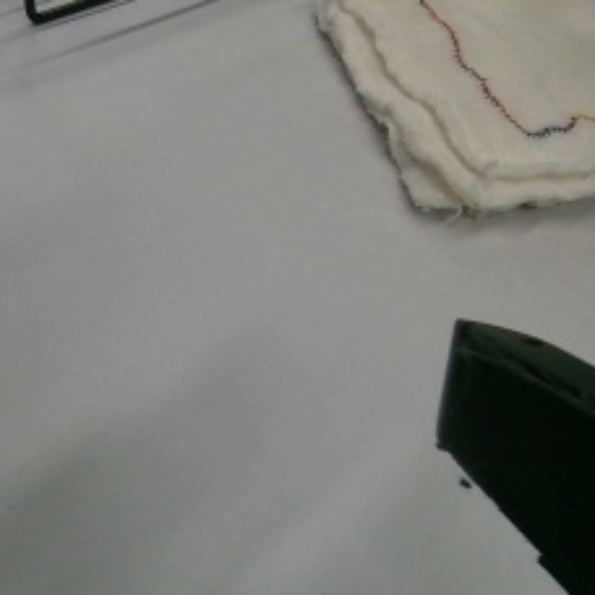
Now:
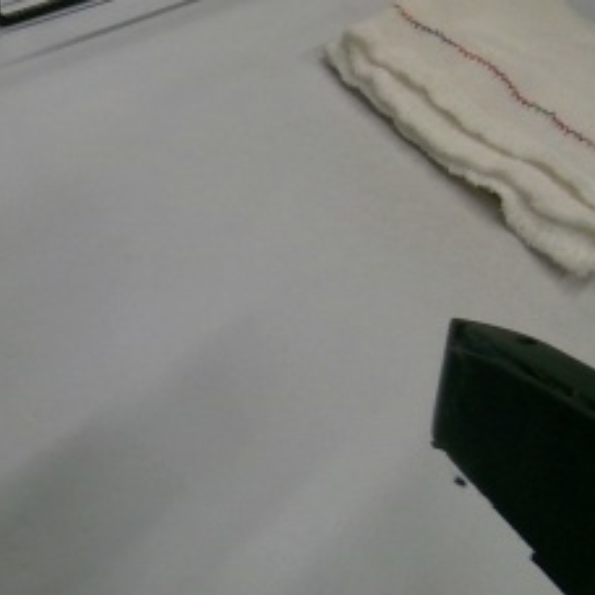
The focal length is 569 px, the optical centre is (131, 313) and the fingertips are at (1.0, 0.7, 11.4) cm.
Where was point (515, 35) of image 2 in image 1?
[514, 17]
